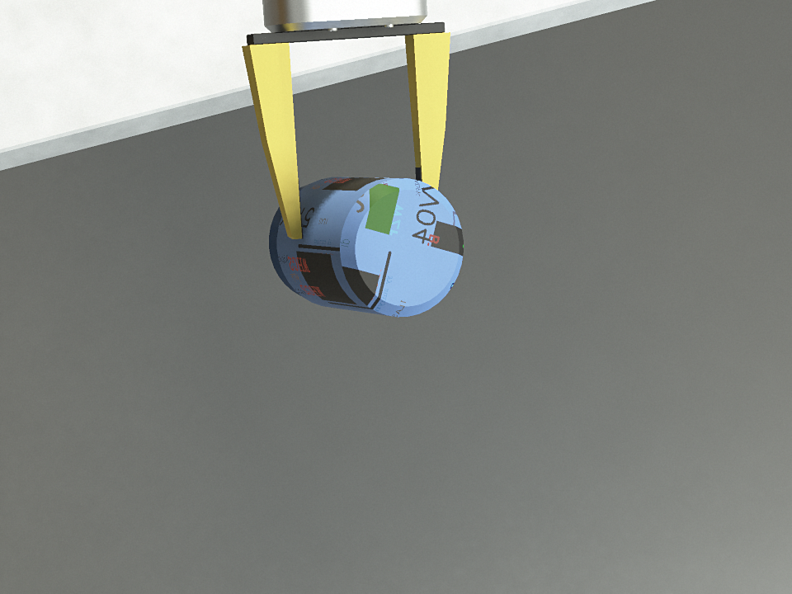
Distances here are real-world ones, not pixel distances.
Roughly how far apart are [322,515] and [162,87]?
0.903 meters

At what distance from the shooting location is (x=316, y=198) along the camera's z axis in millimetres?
1217

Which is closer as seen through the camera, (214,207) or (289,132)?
(289,132)

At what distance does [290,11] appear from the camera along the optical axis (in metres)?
1.181

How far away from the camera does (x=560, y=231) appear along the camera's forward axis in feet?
8.569

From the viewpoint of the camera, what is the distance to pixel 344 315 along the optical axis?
8.412ft

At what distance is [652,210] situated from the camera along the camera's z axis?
2.625 metres

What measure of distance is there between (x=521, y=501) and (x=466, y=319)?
228mm

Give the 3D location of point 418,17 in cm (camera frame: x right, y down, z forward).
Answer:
(1.2, -15.2, 121.2)

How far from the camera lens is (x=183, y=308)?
2565mm

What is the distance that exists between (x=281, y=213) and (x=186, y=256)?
139.7 cm

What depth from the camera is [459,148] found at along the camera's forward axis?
8.711ft

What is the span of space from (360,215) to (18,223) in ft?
4.925

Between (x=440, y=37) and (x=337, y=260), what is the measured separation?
0.494ft

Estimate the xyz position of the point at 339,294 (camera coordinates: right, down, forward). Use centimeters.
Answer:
(-3.0, -0.1, 119.4)

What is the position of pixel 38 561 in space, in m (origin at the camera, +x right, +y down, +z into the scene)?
(-0.393, 0.290, 2.439)

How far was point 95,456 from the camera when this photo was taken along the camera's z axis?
2.489 metres

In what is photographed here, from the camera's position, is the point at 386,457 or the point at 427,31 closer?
the point at 427,31

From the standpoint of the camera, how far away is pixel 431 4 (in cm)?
169.2

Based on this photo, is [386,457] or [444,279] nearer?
[444,279]

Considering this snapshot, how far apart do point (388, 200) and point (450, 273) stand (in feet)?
0.178
